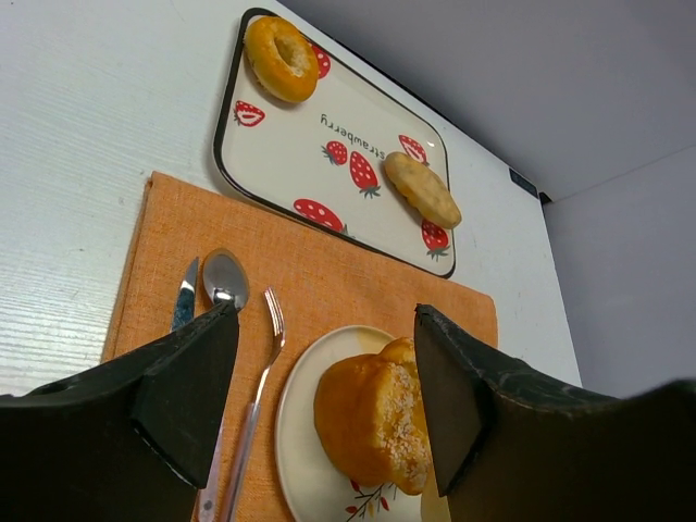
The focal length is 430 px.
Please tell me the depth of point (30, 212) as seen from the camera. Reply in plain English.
Relative to the camera, point (30, 212) sits at a depth of 0.295 m.

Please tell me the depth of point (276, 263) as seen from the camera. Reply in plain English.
Relative to the camera, point (276, 263) sits at a depth of 0.405 m.

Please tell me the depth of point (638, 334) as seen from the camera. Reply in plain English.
Relative to the camera, point (638, 334) sits at a depth of 0.754 m.

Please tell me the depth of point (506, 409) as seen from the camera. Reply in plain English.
Relative to the camera, point (506, 409) sits at a depth of 0.066 m.

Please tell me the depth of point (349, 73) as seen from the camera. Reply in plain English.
Relative to the camera, point (349, 73) sits at a depth of 0.584 m.

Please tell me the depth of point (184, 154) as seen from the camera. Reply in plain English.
Relative to the camera, point (184, 154) sits at a depth of 0.388 m.

